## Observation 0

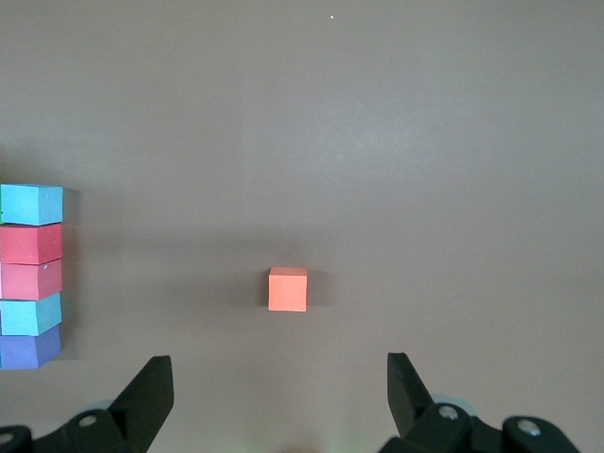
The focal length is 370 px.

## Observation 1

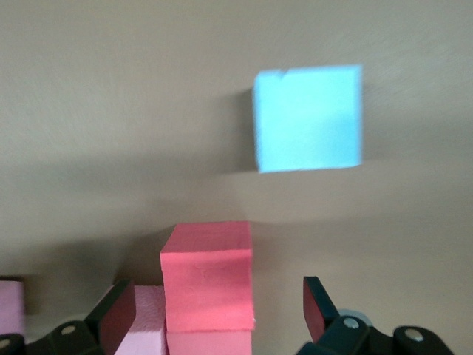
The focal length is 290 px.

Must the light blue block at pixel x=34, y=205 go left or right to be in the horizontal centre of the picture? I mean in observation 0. Right.
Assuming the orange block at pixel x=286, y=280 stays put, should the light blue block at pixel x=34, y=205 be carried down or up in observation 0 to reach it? Down.
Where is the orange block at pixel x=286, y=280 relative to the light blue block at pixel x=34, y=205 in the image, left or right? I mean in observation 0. Right.
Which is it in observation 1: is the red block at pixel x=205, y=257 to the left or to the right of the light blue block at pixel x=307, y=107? Left.
